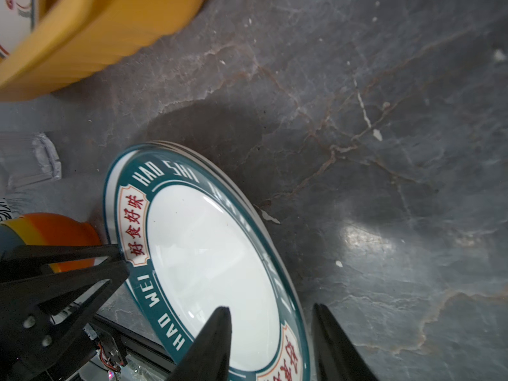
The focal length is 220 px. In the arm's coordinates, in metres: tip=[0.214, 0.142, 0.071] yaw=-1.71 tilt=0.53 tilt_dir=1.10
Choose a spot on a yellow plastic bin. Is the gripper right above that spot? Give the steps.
Yellow plastic bin: at (84, 44)
Where the gripper would land: (311, 246)
Gap right in the image ≈ -0.117 m
Gap up in the image ≈ 0.113 m
Image right, in the arm's axes = (cos(yaw), sin(yaw)) = (cos(-1.71), sin(-1.71)) = (-0.139, -0.990)
Image up, in the arm's axes = (-sin(yaw), cos(yaw)) = (0.990, -0.139)
Move = gap right · image right + gap up · image up = -0.117 · (-0.139, -0.990) + 0.113 · (0.990, -0.139) = (0.128, 0.100) m
Goal = tip + move = (0.214, 0.142) + (0.128, 0.100) = (0.342, 0.242) m
Length of the move = √(0.128² + 0.100²) = 0.162 m
Lined up (within 0.02 m)? 0.162 ≥ 0.02, so no
